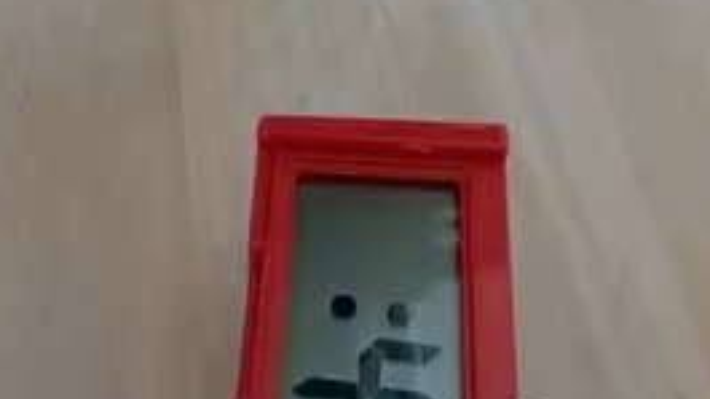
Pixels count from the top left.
1. Is the grey display seen at (373,362) less than 4.9 cm from the camera? Reply YES or NO.
NO
2. Checking: how far is the surface at (81,105) from my camera right now? Report lengths in centimeters. No need to be exact.
~16 cm
3. What is the depth value of the surface at (87,143)? Report lengths in centimeters. No need to be exact.
~15 cm
4. So how far away from us is the surface at (159,301) in this picture? Report lengths in centimeters. No need to be exact.
~14 cm
5. From the camera, how far is the surface at (229,344)? Report lengths in centimeters. No need to be exact.
~14 cm
